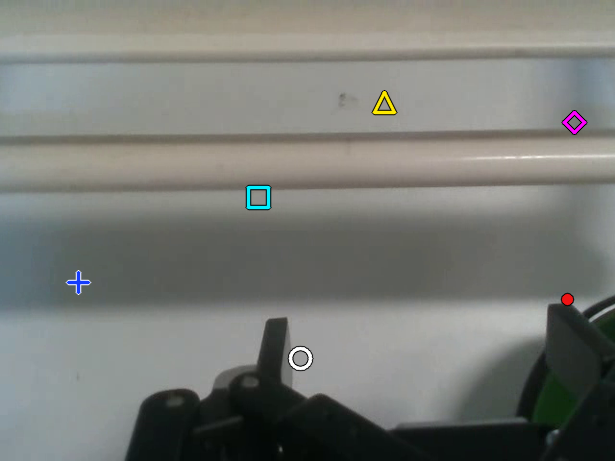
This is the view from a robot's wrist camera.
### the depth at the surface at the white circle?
318 mm

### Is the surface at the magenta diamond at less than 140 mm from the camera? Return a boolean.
false

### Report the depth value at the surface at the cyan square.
347 mm

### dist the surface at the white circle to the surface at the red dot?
154 mm

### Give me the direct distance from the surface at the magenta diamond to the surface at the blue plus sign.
310 mm

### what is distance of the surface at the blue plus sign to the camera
336 mm

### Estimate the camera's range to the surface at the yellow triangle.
361 mm

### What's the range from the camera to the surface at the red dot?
331 mm

